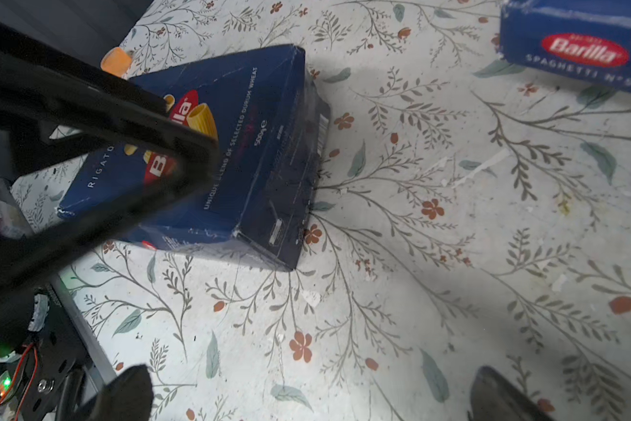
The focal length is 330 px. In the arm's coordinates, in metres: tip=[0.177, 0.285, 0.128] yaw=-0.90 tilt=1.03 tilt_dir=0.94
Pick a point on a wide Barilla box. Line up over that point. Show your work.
Wide Barilla box: pixel (623, 9)
Where the gripper would land: (390, 388)
Offset right in the image ≈ 0.117 m
Offset up in the image ≈ 0.109 m
Image right, in the arm's axes = (cos(yaw), sin(yaw)) = (cos(-0.90), sin(-0.90)) = (0.622, -0.783)
Image up, in the arm's axes = (-sin(yaw), cos(yaw)) = (0.783, 0.622)
Move = offset right × image right + offset up × image up = 0.117 × (0.622, -0.783) + 0.109 × (0.783, 0.622) = (0.158, -0.024) m
Target = tip + move = (0.177, 0.285) + (0.158, -0.024) = (0.335, 0.261) m
Distance to move = √(0.158² + (-0.024)²) = 0.160 m
Lined up before moving (within 0.02 m)? 0.160 ≥ 0.02, so no
